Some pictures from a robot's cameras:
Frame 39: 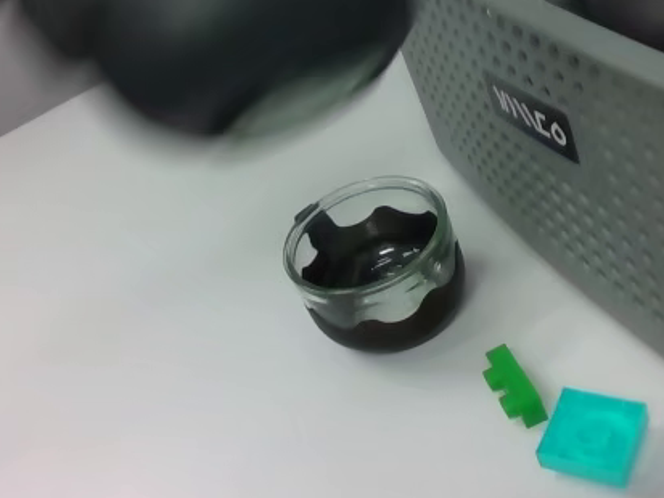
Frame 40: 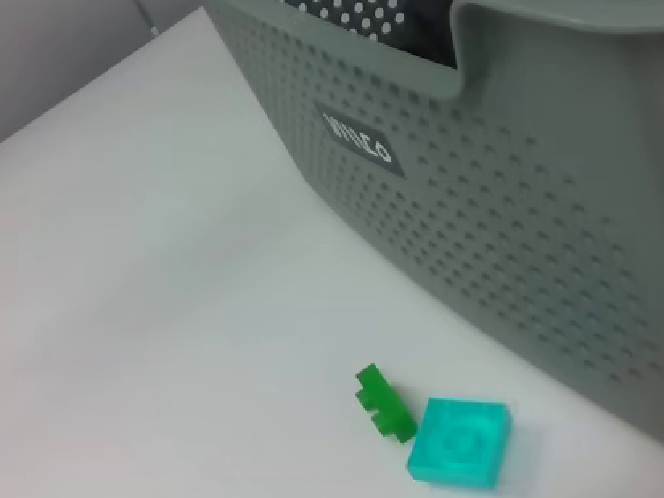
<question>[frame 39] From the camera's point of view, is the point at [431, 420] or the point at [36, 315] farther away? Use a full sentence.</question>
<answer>Given the point at [36, 315] and the point at [431, 420], the farther one from the lens is the point at [36, 315].</answer>
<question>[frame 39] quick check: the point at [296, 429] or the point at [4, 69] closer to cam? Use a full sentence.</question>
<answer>From the camera's viewpoint, the closer of the point at [296, 429] and the point at [4, 69] is the point at [296, 429].</answer>
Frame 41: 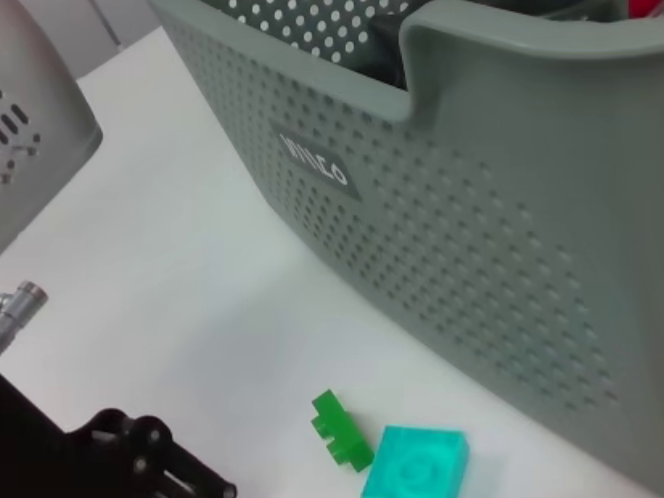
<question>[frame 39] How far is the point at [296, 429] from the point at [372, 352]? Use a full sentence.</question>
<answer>The direct distance between the point at [296, 429] and the point at [372, 352] works out to 4.7cm.</answer>
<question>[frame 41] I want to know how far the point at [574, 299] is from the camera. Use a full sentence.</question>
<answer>From the lens, the point at [574, 299] is about 26.2cm away.</answer>
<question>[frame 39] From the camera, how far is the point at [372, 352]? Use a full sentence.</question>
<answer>The photo places the point at [372, 352] at a depth of 43.2cm.</answer>
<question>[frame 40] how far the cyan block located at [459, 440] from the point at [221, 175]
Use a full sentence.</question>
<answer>In the real scene, the cyan block located at [459, 440] and the point at [221, 175] are separated by 26.5cm, point to point.</answer>
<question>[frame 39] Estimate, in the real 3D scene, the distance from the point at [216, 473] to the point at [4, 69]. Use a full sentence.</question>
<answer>The actual distance between the point at [216, 473] and the point at [4, 69] is close to 52.3cm.</answer>
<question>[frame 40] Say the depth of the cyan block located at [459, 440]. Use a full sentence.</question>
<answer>Relative to the camera, the cyan block located at [459, 440] sits at a depth of 36.7cm.</answer>
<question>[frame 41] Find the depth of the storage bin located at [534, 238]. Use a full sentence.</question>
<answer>The storage bin located at [534, 238] sits 25.8cm from the camera.</answer>
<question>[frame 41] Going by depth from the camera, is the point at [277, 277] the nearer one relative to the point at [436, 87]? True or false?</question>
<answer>False</answer>
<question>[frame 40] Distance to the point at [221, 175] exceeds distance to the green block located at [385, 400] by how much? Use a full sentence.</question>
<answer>The point at [221, 175] sits deeper in the scene than the green block located at [385, 400], by 18.7cm.</answer>
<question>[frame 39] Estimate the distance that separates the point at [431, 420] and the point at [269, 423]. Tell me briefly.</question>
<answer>Straight-line distance, the point at [431, 420] to the point at [269, 423]: 7.5cm.</answer>
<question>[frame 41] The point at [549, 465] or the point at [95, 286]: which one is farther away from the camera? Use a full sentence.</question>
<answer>Of the point at [549, 465] and the point at [95, 286], the one farther from the camera is the point at [95, 286].</answer>
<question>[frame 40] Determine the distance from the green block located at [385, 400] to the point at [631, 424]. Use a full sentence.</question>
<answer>Between the green block located at [385, 400] and the point at [631, 424], the distance is 9.4cm.</answer>
